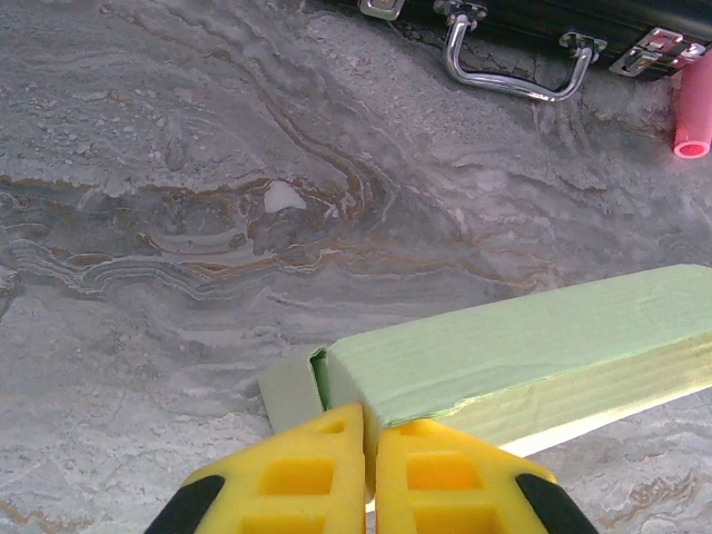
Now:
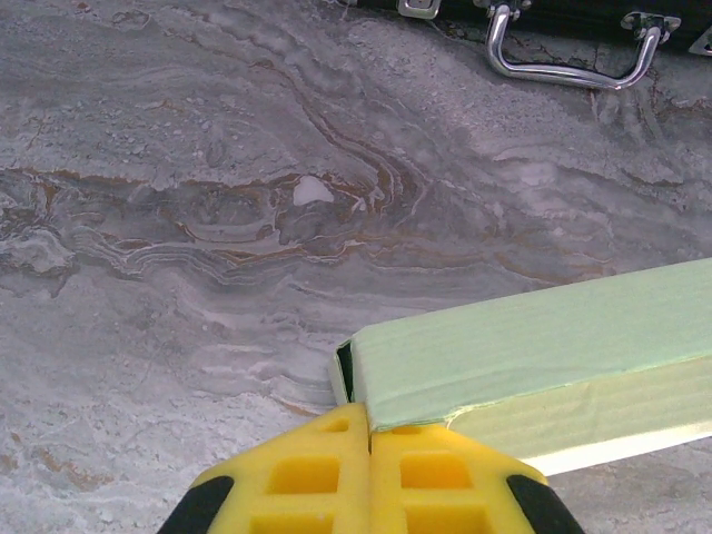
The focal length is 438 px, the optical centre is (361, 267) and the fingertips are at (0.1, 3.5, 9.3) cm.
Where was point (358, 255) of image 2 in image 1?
[334, 263]
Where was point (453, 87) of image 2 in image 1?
[413, 91]
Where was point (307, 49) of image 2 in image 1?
[266, 41]
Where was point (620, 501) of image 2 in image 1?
[568, 471]
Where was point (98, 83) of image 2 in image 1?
[21, 66]
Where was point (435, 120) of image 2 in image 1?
[398, 125]
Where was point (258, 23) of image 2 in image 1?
[210, 8]
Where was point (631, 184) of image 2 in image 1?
[567, 190]
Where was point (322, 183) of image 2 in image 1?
[292, 188]
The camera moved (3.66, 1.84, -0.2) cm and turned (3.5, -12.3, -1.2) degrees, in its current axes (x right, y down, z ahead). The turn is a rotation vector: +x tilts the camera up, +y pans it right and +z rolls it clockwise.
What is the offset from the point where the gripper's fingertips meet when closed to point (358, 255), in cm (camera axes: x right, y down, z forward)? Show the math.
Same point in image 1: (334, 263)
Lens distortion: small
Without the rotation = (334, 263) rotated by (-3.5, 12.3, 1.2) degrees = (428, 290)
Parallax in x = 428 - 358 = 70 px
Pixels from centre = 428 - 361 = 67 px
Depth = (focal length × move right - pixels from centre × move ahead) / parallax = (438 × 3.66 - 67 × (-0.2)) / 70 = (1603.08 - (-13.4)) / 70 = 1616.48 / 70 = 23.1 cm
Right of the camera = (x - centre x) × depth / focal length = (358 - 361) × 23.1 / 438 = -0.2 cm
Down from the camera = (y - centre y) × depth / focal length = (255 - 267) × 23.1 / 438 = -0.6 cm
Offset = (right, down, depth) - fingertips = (-0.2, -0.6, 23.1) - (0.1, 3.5, 9.3) = (-0.3, -4.1, 13.8) cm
Would closing now pinch that exact spot? no
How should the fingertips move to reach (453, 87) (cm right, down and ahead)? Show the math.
Same point in image 1: (413, 91)
Lens distortion: small
Without the rotation = (413, 91) rotated by (-3.5, 12.3, 1.2) degrees = (514, 116)
Parallax in x = 514 - 453 = 61 px
Pixels from centre = 514 - 361 = 153 px
Depth = (focal length × move right - pixels from centre × move ahead) / parallax = (438 × 3.66 - 153 × (-0.2)) / 61 = (1603.08 - (-30.6)) / 61 = 1633.68 / 61 = 26.8 cm
Right of the camera = (x - centre x) × depth / focal length = (453 - 361) × 26.8 / 438 = 5.6 cm
Down from the camera = (y - centre y) × depth / focal length = (87 - 267) × 26.8 / 438 = -11.0 cm
Offset = (right, down, depth) - fingertips = (5.6, -11.0, 26.8) - (0.1, 3.5, 9.3) = (5.5, -14.5, 17.5) cm
Would closing now pinch that exact spot? no
